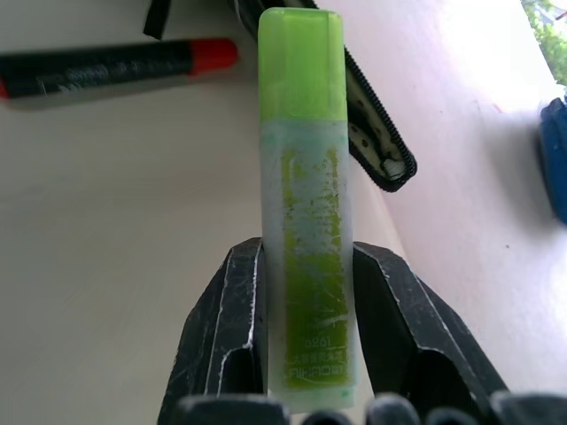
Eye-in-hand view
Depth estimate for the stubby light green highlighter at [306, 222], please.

0.088 m

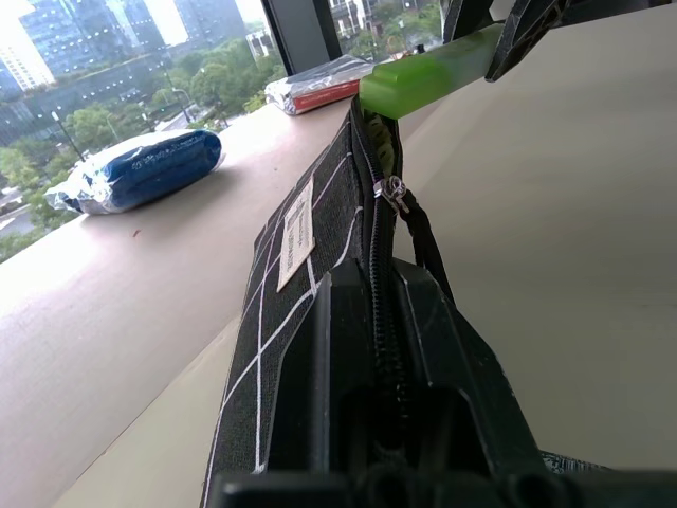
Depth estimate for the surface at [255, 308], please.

0.194 m

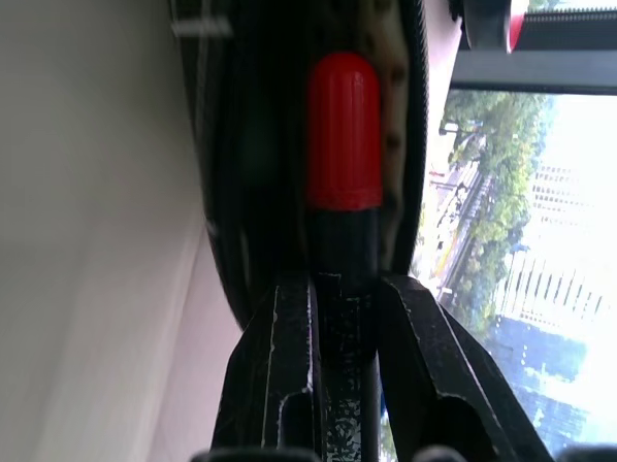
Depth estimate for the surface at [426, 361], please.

0.063 m

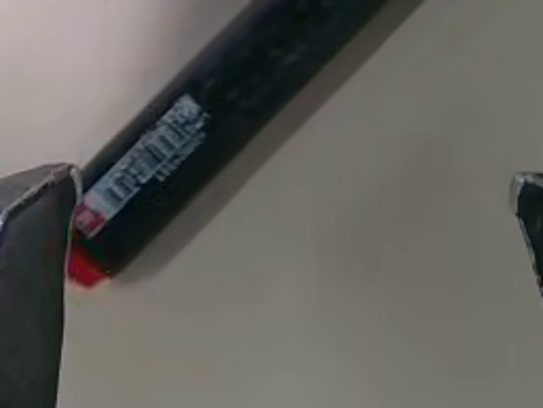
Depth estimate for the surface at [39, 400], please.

0.080 m

